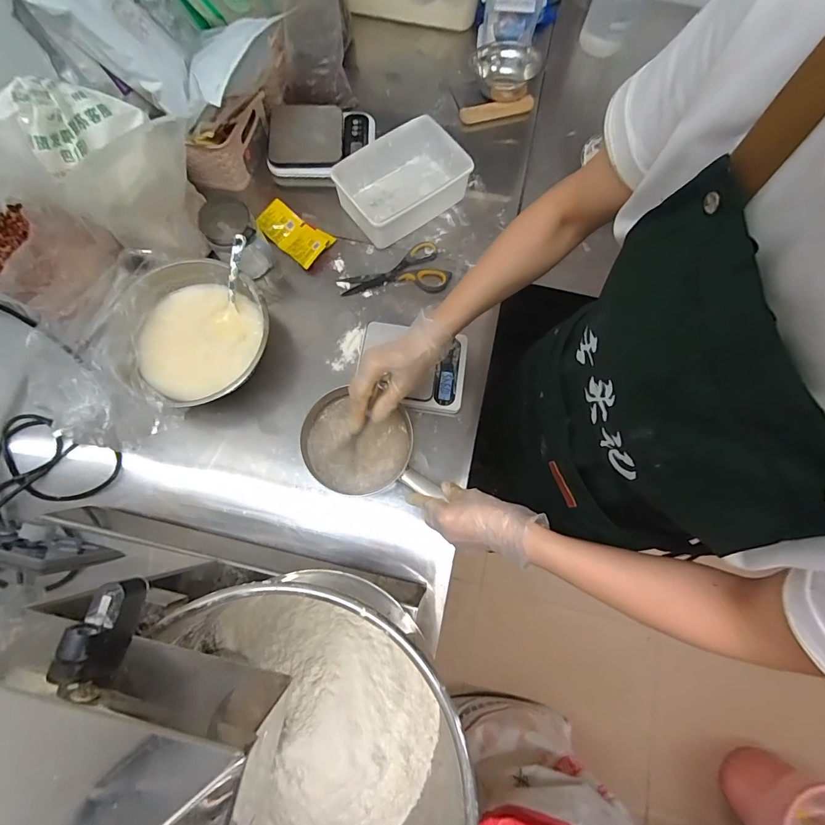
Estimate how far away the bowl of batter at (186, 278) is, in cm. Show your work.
Edges: (190, 259), (190, 408)
Actual span ≈ 23.7 cm
Span in the image = 408 - 259 = 149 px
Focal length ≈ 400 px
Depth = focal length × actual span / span in the image = 400 × 23.7 / 149 = 63.6 cm
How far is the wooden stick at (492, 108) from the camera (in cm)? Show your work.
Edges: (459, 118), (534, 102)
Actual span ≈ 15.5 cm
Span in the image = √((534 - 459)² + (118 - 102)²) = 77 px
Depth = focal length × actual span / span in the image = 400 × 15.5 / 77 = 80.5 cm
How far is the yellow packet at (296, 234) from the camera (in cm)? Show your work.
Edges: (264, 208), (320, 255)
Actual span ≈ 13.3 cm
Span in the image = √((320 - 264)² + (255 - 208)²) = 73 px
Depth = focal length × actual span / span in the image = 400 × 13.3 / 73 = 72.9 cm
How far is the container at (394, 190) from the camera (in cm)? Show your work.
Edges: (348, 215), (461, 146)
Actual span ≈ 24.1 cm
Span in the image = √((461 - 348)² + (215 - 146)²) = 132 px
Depth = focal length × actual span / span in the image = 400 × 24.1 / 132 = 73.0 cm
